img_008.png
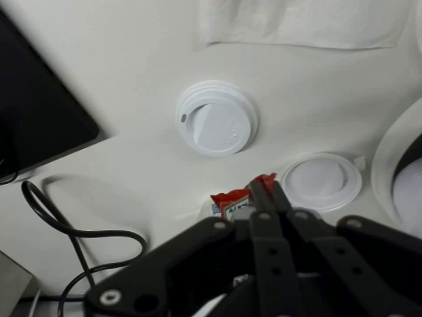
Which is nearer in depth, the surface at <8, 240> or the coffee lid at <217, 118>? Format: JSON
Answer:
{"estimate": "coffee lid at <217, 118>"}
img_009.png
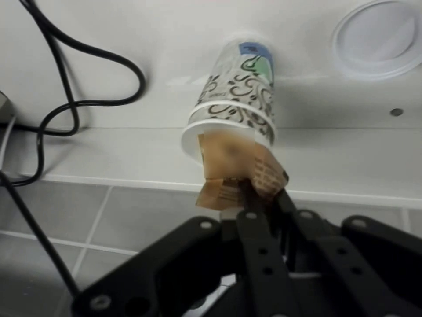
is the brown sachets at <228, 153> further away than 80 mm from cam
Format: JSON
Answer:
{"estimate": true}
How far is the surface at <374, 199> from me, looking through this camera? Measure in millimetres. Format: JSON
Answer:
{"estimate_mm": 380}
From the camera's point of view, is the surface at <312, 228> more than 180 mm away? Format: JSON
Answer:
{"estimate": false}
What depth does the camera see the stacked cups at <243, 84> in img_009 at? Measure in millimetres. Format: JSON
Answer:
{"estimate_mm": 296}
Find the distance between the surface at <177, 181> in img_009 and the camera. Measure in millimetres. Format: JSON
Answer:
{"estimate_mm": 461}
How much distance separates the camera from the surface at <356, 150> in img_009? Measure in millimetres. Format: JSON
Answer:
{"estimate_mm": 416}
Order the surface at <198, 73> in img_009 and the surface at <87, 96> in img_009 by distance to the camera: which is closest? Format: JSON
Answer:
{"estimate": "surface at <198, 73> in img_009"}
